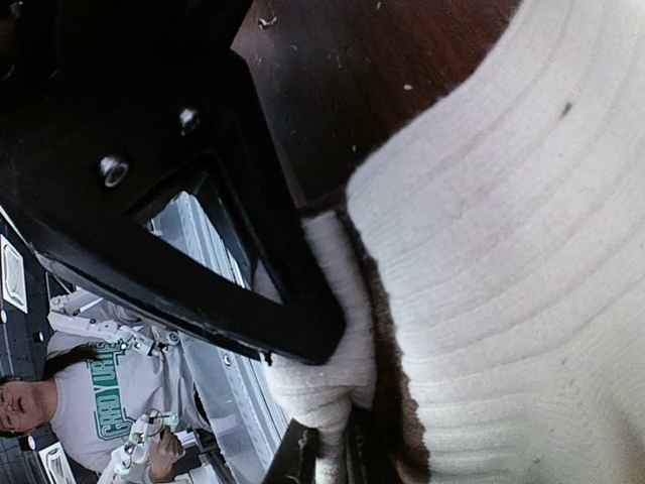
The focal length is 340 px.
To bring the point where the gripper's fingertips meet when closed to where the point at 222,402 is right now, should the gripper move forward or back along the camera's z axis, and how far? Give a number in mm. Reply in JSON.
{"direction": "forward", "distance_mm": 253}

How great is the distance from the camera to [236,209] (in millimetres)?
79

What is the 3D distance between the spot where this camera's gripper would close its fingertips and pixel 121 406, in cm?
95.1

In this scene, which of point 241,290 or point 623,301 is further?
point 241,290

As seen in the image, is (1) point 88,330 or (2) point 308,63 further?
(1) point 88,330

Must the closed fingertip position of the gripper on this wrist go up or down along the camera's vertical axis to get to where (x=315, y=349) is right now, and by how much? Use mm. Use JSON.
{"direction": "up", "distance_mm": 29}

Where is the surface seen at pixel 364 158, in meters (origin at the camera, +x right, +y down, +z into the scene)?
(0.009, -0.020, 0.083)

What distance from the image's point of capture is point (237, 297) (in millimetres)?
67

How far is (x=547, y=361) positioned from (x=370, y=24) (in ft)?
0.265

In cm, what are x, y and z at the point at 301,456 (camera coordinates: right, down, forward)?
(-0.6, 4.8, 6.6)

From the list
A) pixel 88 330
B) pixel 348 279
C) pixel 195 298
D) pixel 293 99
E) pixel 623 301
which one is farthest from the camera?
pixel 88 330

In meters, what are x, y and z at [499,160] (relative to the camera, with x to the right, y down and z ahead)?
(0.027, -0.013, 0.049)

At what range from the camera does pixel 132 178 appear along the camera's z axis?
56mm

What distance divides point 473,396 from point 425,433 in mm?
18

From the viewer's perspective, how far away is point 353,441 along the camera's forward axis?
0.071 metres

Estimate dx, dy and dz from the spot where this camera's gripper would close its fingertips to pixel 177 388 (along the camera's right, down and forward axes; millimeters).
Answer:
(-418, 362, 743)

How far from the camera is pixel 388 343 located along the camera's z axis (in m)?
0.079

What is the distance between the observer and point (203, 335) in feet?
0.271

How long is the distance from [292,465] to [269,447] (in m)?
0.184

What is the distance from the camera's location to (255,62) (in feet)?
0.415

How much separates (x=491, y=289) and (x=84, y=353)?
105.8cm

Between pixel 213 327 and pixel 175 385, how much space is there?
37.54 inches

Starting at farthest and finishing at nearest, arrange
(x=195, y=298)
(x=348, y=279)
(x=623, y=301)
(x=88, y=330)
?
(x=88, y=330) → (x=348, y=279) → (x=195, y=298) → (x=623, y=301)

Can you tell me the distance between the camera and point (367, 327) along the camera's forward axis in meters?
0.083

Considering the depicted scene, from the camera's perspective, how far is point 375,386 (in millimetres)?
85

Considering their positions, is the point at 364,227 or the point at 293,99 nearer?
the point at 364,227

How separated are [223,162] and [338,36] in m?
0.046
